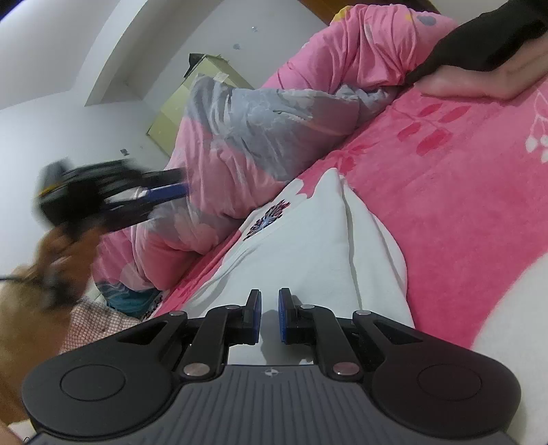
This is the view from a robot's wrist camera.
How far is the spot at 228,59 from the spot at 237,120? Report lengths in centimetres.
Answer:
Around 222.9 cm
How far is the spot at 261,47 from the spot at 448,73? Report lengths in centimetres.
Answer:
Around 249.0 cm
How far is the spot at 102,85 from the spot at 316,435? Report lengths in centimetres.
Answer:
Around 290.6 cm
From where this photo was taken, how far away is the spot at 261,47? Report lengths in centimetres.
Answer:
Around 202.9 cm
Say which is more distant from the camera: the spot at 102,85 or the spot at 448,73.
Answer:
The spot at 102,85
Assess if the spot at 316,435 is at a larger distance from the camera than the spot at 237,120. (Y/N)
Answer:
N
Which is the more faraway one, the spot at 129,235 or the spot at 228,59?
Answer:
The spot at 228,59
